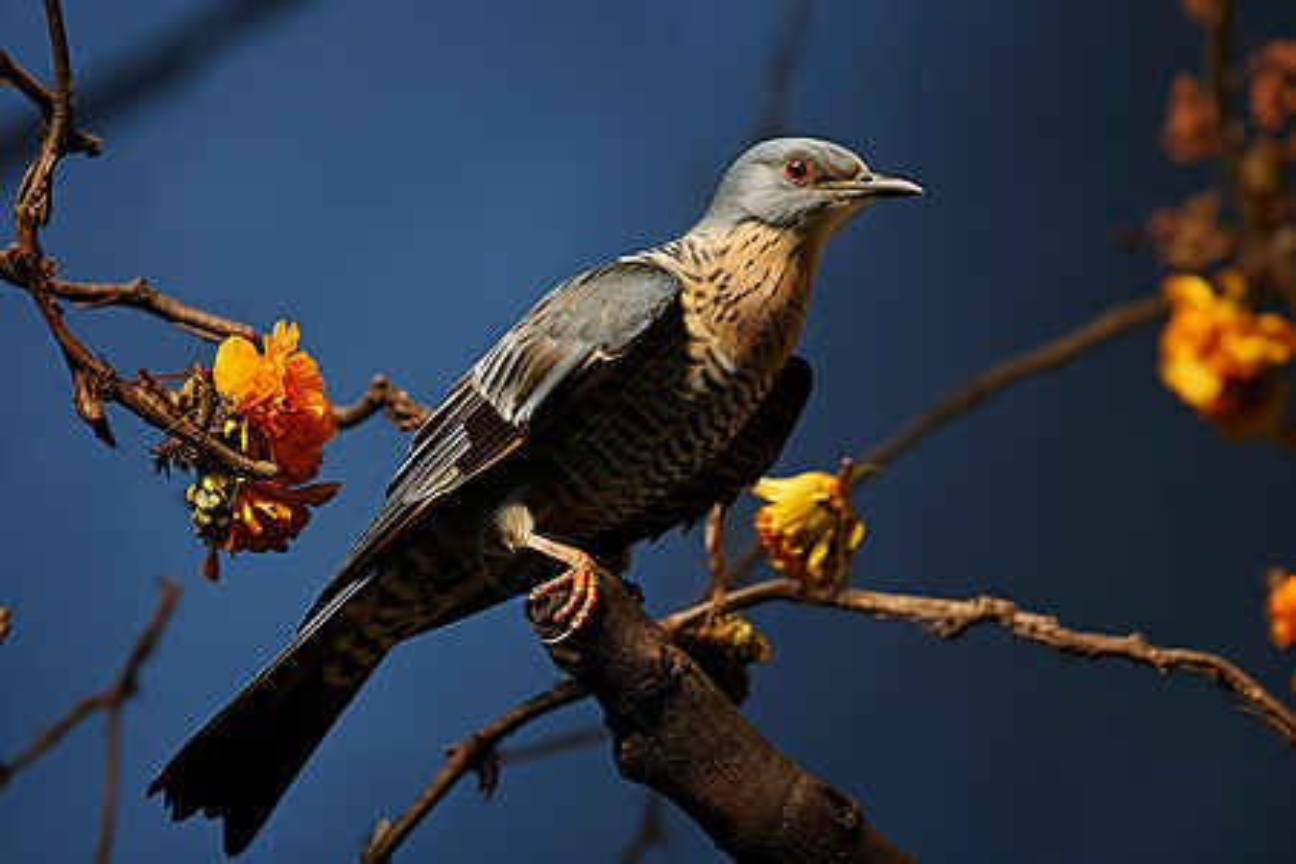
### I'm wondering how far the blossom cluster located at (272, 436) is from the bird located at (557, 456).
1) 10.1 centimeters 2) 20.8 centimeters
1

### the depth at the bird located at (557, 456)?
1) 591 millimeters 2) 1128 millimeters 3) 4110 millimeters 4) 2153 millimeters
1

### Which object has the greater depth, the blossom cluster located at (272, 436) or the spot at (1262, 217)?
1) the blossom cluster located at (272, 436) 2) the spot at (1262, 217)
1

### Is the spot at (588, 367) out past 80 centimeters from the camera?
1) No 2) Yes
1

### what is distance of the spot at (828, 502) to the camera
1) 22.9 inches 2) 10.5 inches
1

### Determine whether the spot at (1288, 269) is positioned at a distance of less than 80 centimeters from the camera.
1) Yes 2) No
1

